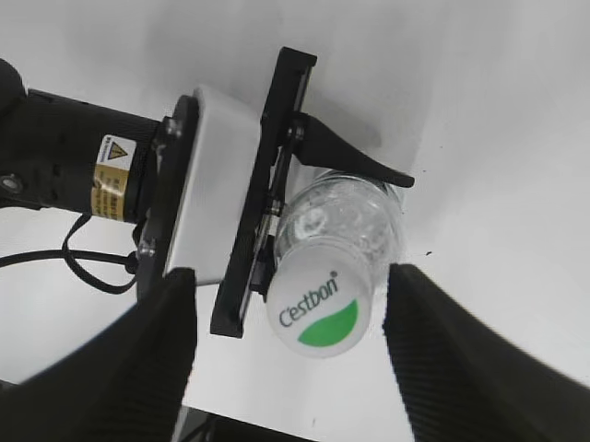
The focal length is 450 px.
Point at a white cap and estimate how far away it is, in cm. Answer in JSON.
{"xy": [320, 290], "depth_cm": 12.9}
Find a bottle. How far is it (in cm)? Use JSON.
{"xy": [336, 241], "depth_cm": 14.0}
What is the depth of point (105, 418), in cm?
6.5
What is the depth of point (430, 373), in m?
0.089
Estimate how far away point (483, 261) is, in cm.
31.5
